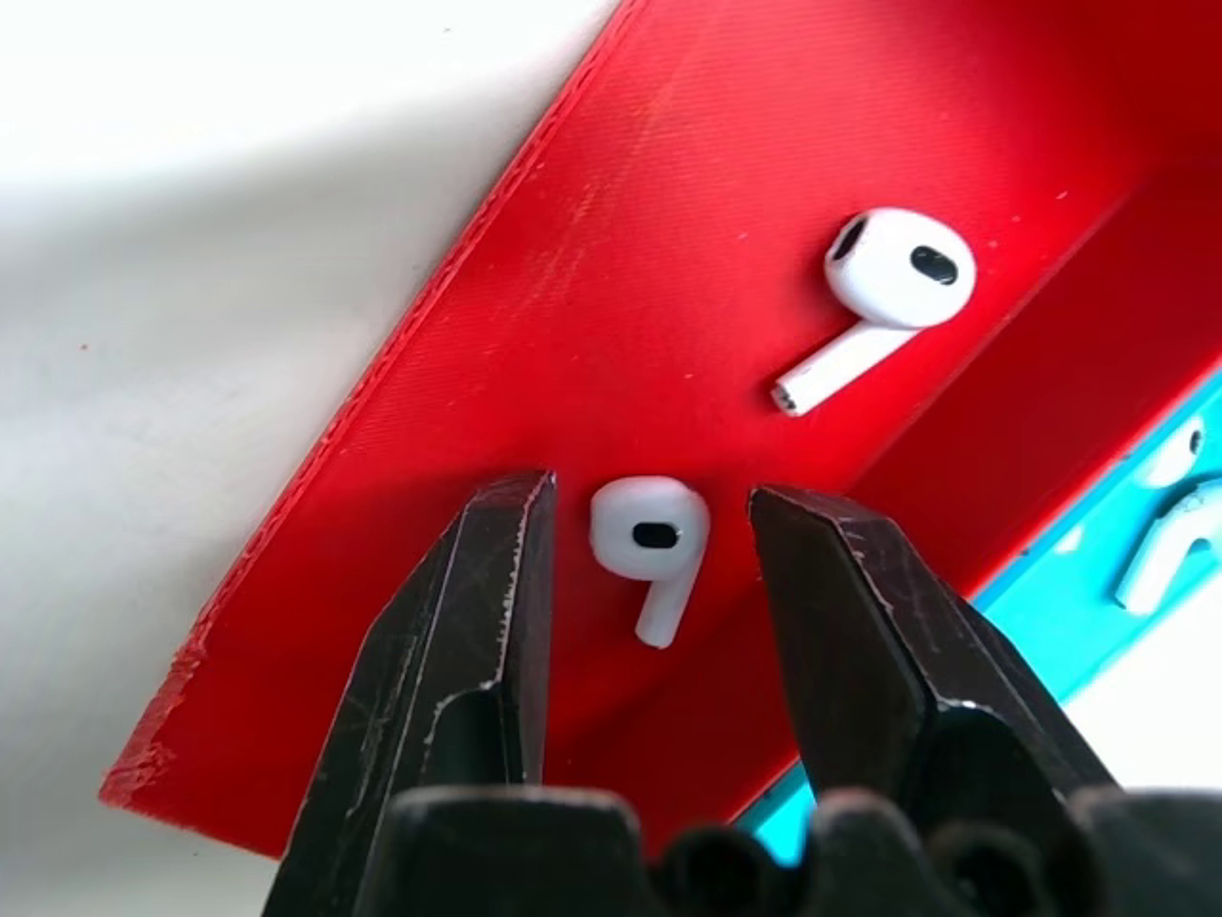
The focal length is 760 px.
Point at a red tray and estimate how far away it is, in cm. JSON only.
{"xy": [604, 329], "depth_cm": 9.9}
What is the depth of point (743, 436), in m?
0.11
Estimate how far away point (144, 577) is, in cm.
10.5
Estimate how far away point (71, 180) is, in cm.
8.5
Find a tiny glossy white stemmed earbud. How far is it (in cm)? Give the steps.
Position in the image: (646, 520)
Edges: (600, 561), (699, 561)
Span in pixels = 699 − 600 = 99 px
Real span ≈ 1.4 cm
Distance from the camera = focal length × real span ÷ span in pixels = 760 × 1.4 ÷ 99 = 10.7 cm
